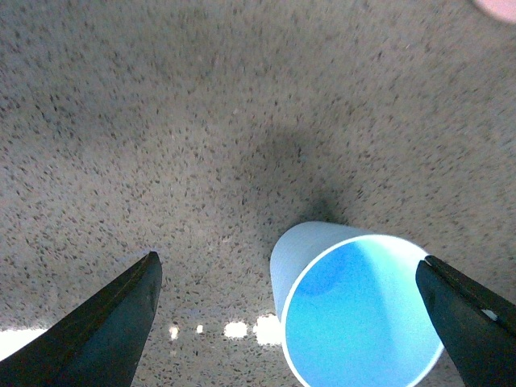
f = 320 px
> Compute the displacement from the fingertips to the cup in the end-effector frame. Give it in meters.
Move the gripper 0.045 meters right, 0.079 meters down and 0.038 meters forward.
